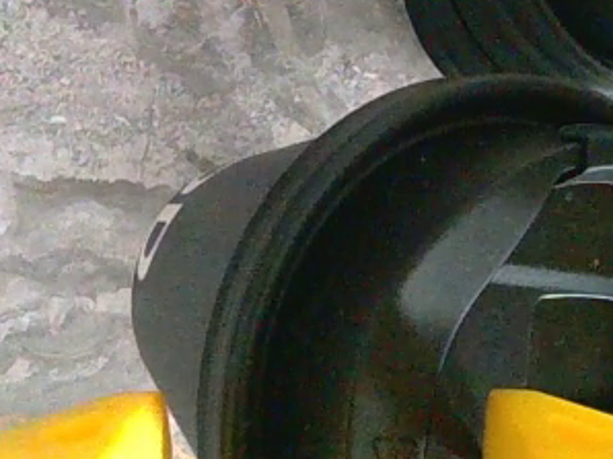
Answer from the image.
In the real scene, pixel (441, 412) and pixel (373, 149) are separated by 1.2 inches, point to point.
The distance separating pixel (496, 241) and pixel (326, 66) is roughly 5.3 inches.
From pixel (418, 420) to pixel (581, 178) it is 1.4 inches.
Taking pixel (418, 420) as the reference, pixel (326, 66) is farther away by 5.0 inches.
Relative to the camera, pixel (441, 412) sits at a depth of 3.7 inches.
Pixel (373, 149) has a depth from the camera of 3.9 inches.
